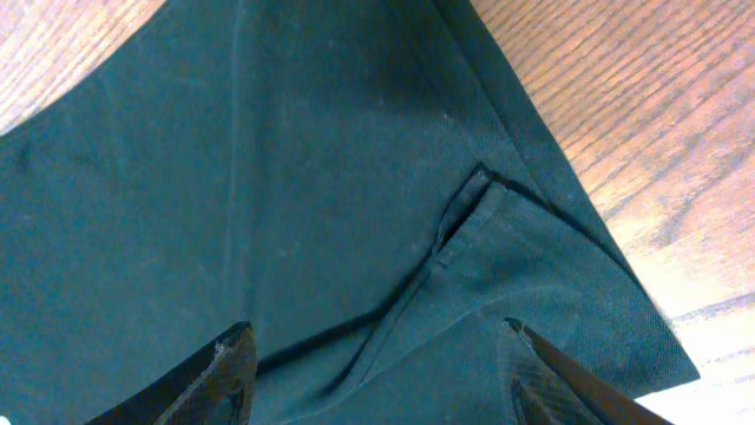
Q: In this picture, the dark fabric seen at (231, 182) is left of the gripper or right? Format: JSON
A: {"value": "left"}
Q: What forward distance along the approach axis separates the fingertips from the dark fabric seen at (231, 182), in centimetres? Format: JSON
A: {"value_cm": 13.6}
